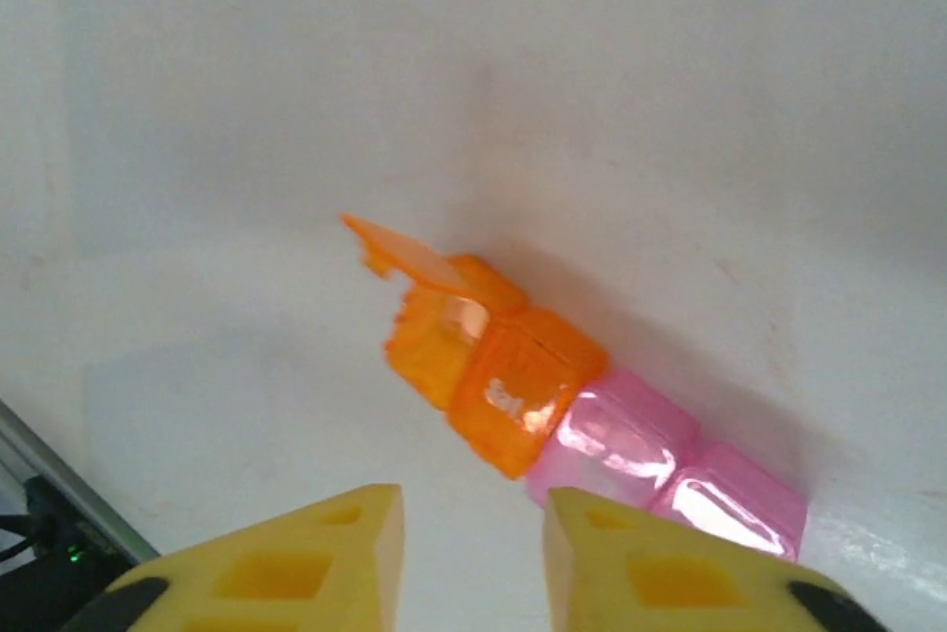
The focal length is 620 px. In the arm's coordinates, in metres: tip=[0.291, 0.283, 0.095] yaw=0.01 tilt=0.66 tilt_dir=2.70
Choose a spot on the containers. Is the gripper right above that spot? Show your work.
Containers: pixel (571, 405)
Where the gripper would land: (638, 385)
Gap right in the picture ≈ -0.013 m
Gap up in the picture ≈ -0.005 m
Picture right, in the arm's axes = (cos(yaw), sin(yaw)) = (cos(0.01), sin(0.01)) = (1.000, 0.010)
Picture up, in the arm's axes = (-sin(yaw), cos(yaw)) = (-0.010, 1.000)
Move = gap right × picture right + gap up × picture up = -0.013 × (1.000, 0.010) + (-0.005) × (-0.010, 1.000) = (-0.013, -0.005) m
Target = tip + move = (0.291, 0.283) + (-0.013, -0.005) = (0.278, 0.278) m
Distance to move = √((-0.013)² + (-0.005)²) = 0.014 m
Lined up (within 0.02 m)? 0.014 < 0.02, so yes
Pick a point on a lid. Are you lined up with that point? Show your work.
Lid: pixel (403, 251)
Where the gripper would land: (638, 385)
Gap right in the picture ≈ -0.043 m
Gap up in the picture ≈ 0.033 m
Picture right, in the arm's axes = (cos(yaw), sin(yaw)) = (cos(0.01), sin(0.01)) = (1.000, 0.010)
Picture up, in the arm's axes = (-sin(yaw), cos(yaw)) = (-0.010, 1.000)
Move = gap right × picture right + gap up × picture up = -0.043 × (1.000, 0.010) + 0.033 × (-0.010, 1.000) = (-0.043, 0.033) m
Target = tip + move = (0.291, 0.283) + (-0.043, 0.033) = (0.248, 0.316) m
Distance to move = √((-0.043)² + 0.033²) = 0.054 m
Lined up (within 0.02 m)? 0.054 ≥ 0.02, so no
